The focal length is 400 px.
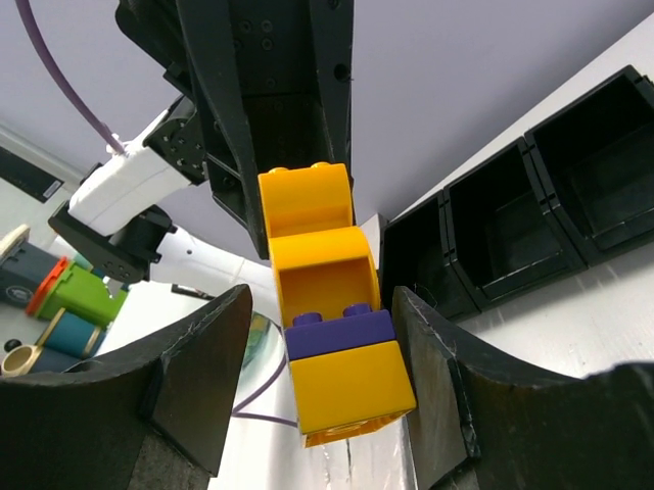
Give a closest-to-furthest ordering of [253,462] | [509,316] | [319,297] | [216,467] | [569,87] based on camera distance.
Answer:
1. [216,467]
2. [319,297]
3. [509,316]
4. [569,87]
5. [253,462]

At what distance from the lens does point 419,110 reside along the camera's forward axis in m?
0.686

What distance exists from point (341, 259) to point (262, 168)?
4.30 inches

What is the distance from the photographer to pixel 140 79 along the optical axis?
0.656m

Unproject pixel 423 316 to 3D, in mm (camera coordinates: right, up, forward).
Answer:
(24, -20, 107)

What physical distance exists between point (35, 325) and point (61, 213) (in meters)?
2.277

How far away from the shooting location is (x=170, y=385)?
78 mm

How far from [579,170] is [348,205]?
17.94 inches

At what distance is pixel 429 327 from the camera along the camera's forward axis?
0.326 ft

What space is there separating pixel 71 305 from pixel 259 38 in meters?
2.586

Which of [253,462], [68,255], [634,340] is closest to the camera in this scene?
[634,340]

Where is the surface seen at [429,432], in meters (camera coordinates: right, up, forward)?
(0.021, -0.041, 0.087)

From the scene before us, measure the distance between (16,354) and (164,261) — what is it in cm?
211.0

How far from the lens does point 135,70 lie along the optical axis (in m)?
0.648

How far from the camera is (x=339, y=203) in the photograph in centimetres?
14.2

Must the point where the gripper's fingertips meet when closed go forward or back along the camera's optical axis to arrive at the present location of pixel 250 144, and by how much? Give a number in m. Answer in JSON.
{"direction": "forward", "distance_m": 0.021}

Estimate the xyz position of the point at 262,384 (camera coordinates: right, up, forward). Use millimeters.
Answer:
(-150, -293, 828)

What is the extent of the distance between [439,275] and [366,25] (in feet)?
1.287

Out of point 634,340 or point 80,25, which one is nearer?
point 634,340

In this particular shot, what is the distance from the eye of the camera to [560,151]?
0.481 m

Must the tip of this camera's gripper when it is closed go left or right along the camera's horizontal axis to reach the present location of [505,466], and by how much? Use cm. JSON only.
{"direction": "right", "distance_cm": 2.9}

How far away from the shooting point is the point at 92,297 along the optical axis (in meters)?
2.348

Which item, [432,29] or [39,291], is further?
[39,291]

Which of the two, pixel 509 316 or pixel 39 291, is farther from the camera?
pixel 39 291

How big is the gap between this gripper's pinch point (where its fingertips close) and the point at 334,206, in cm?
3.2

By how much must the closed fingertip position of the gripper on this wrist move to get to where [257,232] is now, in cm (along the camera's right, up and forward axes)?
(-2.6, 2.3, 1.4)

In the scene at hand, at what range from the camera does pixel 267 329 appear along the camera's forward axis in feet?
3.073
